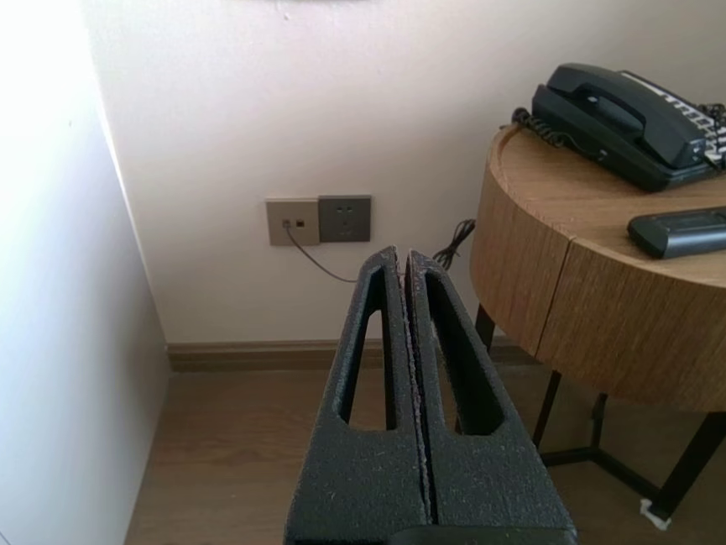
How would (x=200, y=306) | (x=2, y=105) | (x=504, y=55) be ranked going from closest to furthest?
(x=2, y=105) → (x=504, y=55) → (x=200, y=306)

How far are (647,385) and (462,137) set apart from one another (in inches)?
18.34

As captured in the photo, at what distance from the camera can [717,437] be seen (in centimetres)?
75.2

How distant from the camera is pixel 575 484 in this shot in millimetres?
941

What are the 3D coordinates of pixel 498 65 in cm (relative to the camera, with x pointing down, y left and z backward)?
(-29.2, -19.1, -78.6)

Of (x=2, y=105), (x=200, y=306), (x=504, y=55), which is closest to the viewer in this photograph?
(x=2, y=105)

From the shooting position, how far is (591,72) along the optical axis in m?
0.636

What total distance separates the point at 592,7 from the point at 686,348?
1.616 feet

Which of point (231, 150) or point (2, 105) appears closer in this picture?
point (2, 105)

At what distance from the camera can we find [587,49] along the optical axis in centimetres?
77.7

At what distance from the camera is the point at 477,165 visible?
34.79 inches

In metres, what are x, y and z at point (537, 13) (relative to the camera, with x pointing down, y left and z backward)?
(-0.348, -0.234, -0.746)

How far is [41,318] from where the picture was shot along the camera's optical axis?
63.2cm

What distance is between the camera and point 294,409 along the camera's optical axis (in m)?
1.064

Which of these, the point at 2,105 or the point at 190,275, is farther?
the point at 190,275

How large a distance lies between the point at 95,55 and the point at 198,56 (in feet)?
0.460

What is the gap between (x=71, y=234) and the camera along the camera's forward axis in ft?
2.319

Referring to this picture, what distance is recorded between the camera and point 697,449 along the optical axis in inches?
30.55

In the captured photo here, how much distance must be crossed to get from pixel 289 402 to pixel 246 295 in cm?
23.0

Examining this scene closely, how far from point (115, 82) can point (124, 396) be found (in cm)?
48.0

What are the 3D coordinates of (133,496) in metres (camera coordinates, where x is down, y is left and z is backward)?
(0.376, 0.385, -0.904)

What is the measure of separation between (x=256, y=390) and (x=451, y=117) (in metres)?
0.643

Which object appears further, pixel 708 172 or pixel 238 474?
pixel 238 474
